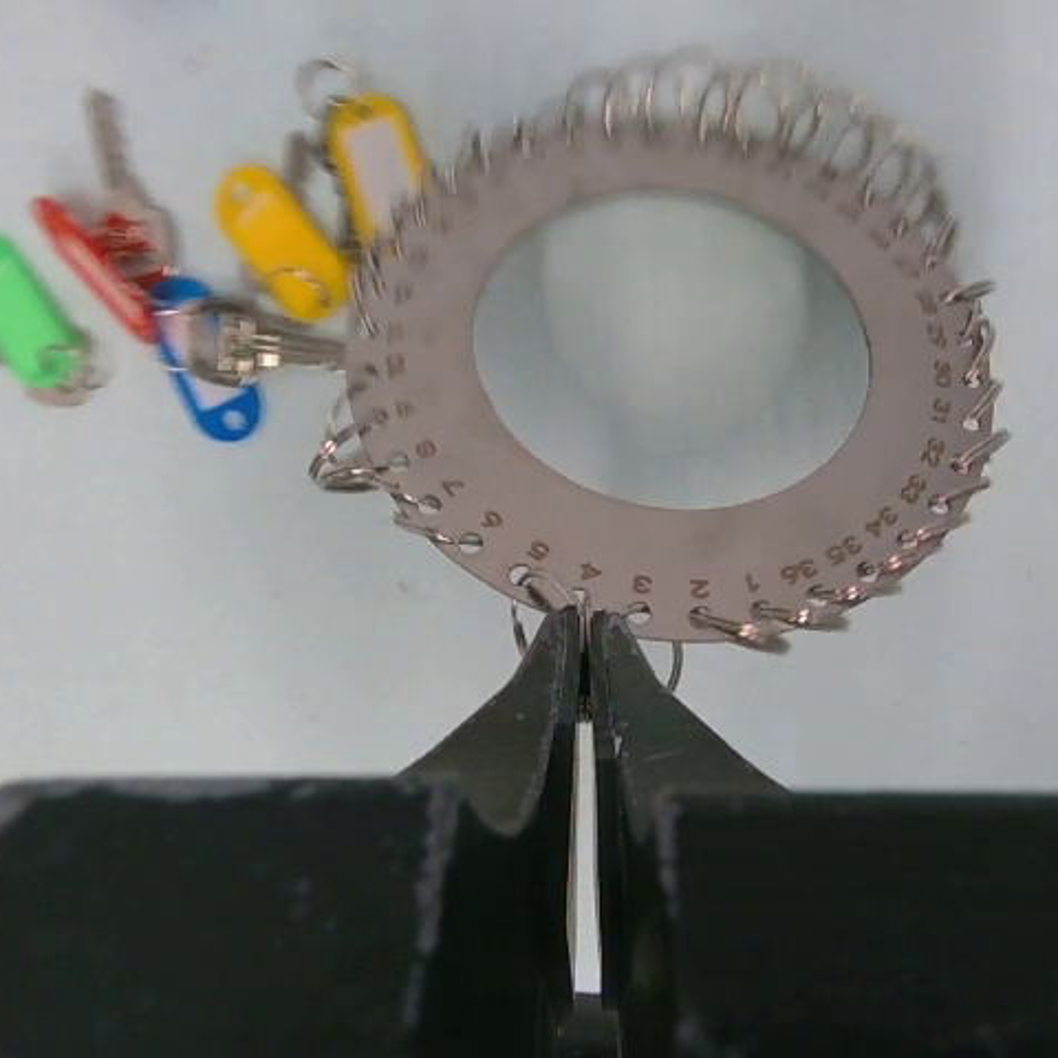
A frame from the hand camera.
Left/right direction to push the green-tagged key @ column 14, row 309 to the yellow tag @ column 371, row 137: right.
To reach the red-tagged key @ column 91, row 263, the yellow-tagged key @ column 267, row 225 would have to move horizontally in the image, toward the left.
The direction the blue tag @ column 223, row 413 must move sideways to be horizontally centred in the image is right.
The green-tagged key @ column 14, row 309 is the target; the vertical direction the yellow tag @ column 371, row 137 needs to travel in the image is down.
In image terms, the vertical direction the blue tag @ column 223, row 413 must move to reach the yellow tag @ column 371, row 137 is up.
